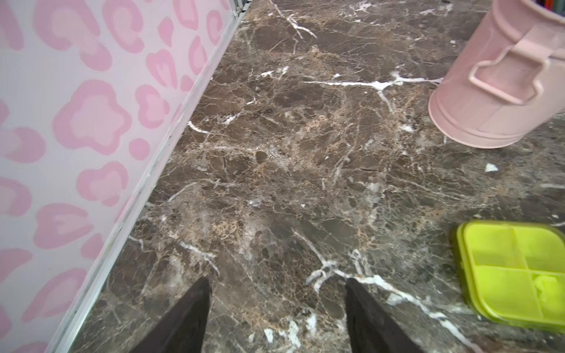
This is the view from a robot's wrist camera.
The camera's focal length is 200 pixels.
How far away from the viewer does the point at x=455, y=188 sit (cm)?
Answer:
Approx. 19.4 centimetres.
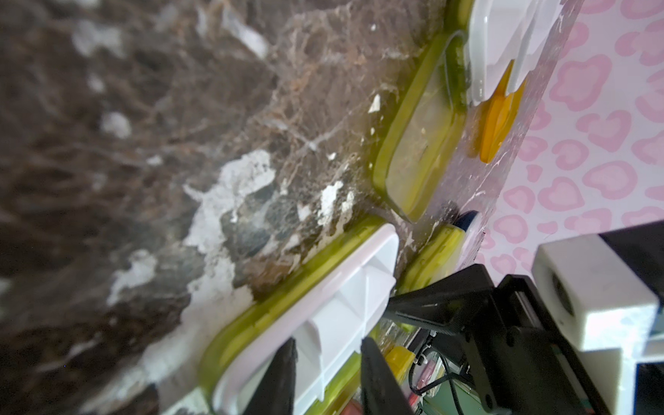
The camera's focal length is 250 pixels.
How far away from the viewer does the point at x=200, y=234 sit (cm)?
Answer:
Approx. 6.2 centimetres.
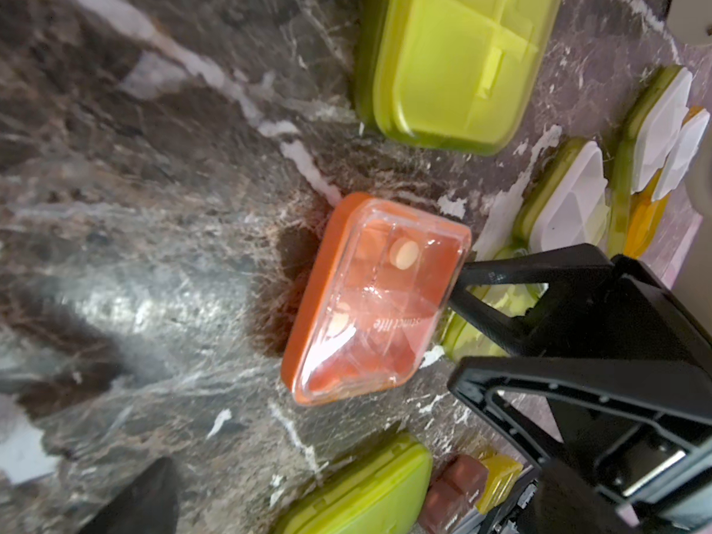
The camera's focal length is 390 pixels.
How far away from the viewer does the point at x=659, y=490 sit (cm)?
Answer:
Approx. 13.9 centimetres.
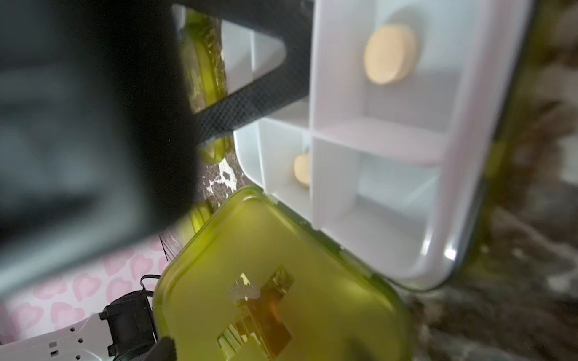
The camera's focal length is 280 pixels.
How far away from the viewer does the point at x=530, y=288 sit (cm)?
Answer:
Approx. 6.6 centimetres.
